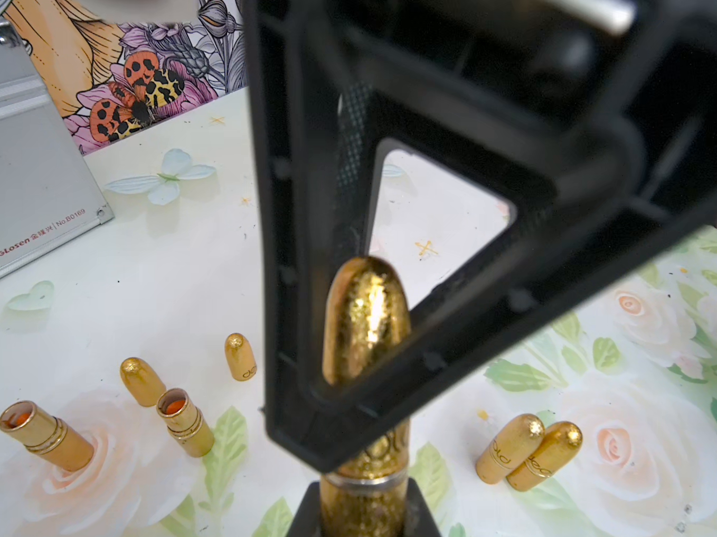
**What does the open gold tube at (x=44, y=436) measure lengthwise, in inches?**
2.3 inches

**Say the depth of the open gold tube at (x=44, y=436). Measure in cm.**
20.2 centimetres

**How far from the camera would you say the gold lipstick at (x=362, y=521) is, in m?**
0.078 metres

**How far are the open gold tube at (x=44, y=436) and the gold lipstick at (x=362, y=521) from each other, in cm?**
22.1 centimetres

